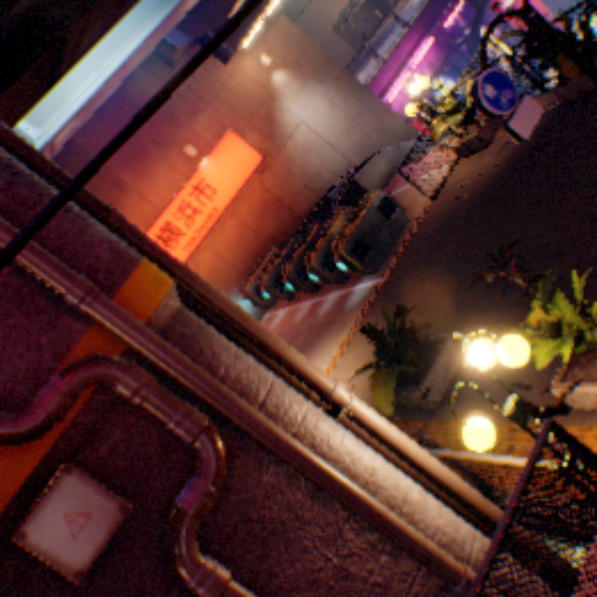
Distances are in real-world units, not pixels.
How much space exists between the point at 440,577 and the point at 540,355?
8.73 feet

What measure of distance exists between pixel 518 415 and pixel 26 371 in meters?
4.21

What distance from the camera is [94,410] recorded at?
5783 millimetres

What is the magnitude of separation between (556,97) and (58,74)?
944 centimetres

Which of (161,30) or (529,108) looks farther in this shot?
(161,30)

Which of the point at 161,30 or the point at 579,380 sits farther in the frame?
the point at 161,30

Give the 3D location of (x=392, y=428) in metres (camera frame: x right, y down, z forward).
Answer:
(0.89, 1.18, 7.24)

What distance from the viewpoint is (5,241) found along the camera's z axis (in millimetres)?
5371

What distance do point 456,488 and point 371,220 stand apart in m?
10.9

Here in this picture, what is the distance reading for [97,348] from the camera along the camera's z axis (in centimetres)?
580

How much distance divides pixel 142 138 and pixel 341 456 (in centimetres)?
1936

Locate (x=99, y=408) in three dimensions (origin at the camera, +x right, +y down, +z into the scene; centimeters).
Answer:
(-153, 80, 580)

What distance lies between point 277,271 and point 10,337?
55.8 feet

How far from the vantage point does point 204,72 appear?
24920 millimetres

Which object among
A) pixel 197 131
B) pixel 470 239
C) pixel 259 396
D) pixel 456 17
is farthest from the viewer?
pixel 456 17

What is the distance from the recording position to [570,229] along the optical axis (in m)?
11.2

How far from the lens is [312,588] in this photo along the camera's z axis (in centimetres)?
630

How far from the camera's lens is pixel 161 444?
19.6 ft

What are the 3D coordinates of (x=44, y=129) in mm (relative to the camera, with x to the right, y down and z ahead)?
(-5403, -3660, 15201)

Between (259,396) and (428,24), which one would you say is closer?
(259,396)

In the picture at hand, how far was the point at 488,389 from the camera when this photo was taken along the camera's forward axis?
34.0ft

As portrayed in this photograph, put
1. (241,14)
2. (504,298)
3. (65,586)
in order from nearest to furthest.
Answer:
(241,14) < (65,586) < (504,298)

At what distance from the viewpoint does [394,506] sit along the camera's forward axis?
668 centimetres
